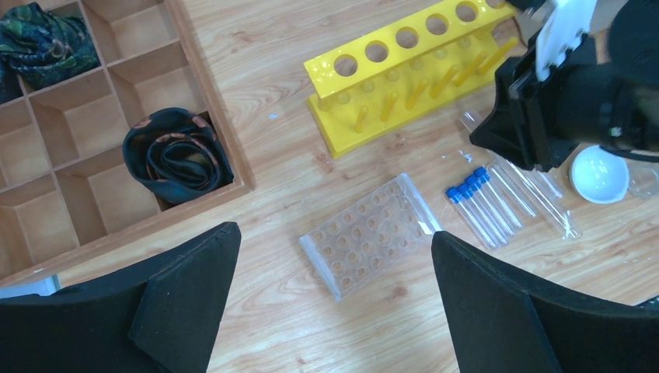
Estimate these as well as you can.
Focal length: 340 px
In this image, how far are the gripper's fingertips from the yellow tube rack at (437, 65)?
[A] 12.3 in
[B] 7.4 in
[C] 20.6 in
A
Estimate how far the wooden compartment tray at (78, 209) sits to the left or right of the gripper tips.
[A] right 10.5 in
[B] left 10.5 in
B
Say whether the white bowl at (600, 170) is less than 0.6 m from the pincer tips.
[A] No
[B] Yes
B
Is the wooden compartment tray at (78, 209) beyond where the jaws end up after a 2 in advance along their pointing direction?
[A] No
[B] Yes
B
